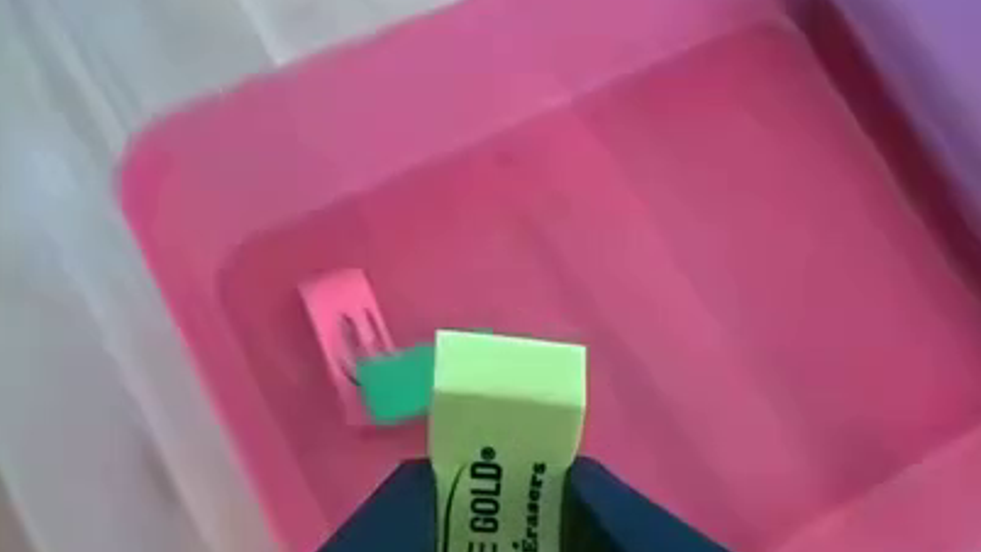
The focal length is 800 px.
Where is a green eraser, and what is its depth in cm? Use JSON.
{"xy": [396, 382], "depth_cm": 23.9}
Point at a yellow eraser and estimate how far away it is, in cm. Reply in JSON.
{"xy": [506, 504], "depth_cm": 10.3}
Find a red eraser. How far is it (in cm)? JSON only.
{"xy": [337, 313], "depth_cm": 24.9}
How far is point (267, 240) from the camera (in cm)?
26.2
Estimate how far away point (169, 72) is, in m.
0.28
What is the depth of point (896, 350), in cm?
27.4
